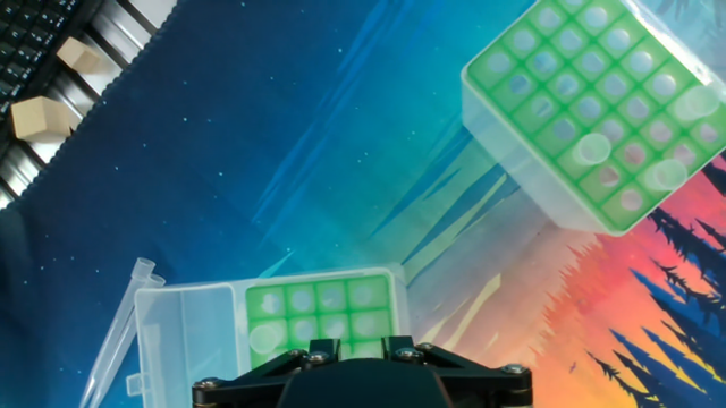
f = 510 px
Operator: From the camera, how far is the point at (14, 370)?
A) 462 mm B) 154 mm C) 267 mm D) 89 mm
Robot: A
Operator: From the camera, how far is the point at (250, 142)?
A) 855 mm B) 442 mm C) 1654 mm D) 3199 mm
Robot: B
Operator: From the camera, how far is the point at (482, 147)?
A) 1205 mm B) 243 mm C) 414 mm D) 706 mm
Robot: C
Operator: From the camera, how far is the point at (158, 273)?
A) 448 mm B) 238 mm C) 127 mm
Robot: A
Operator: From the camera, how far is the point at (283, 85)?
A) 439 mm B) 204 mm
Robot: A
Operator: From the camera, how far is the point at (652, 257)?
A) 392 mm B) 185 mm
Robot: A
